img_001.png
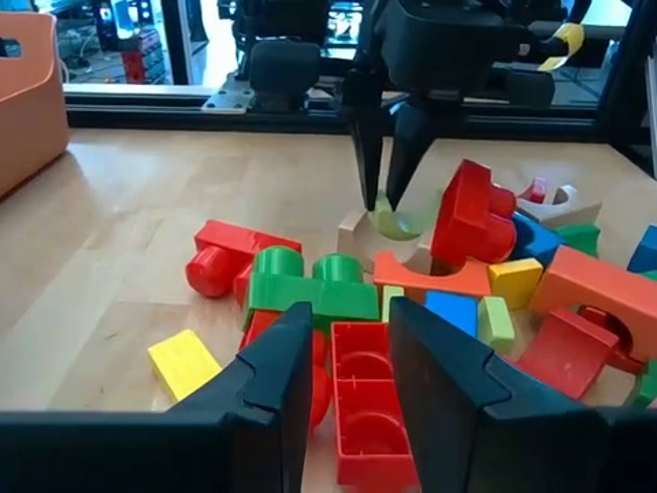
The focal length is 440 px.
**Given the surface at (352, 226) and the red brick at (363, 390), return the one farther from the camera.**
the surface at (352, 226)

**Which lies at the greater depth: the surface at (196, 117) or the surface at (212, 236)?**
the surface at (196, 117)

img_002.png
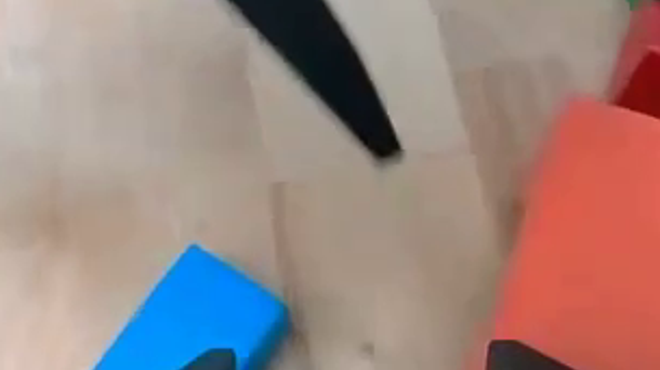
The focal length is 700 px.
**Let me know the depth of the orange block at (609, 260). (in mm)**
about 120 millimeters

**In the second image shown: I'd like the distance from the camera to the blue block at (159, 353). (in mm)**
about 125 millimeters

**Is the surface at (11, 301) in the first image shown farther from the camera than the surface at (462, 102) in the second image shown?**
yes

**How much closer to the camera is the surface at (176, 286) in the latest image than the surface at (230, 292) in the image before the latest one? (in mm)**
134 millimeters

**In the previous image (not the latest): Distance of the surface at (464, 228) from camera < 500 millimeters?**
yes

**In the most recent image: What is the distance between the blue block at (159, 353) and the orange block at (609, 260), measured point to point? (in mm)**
about 81 millimeters

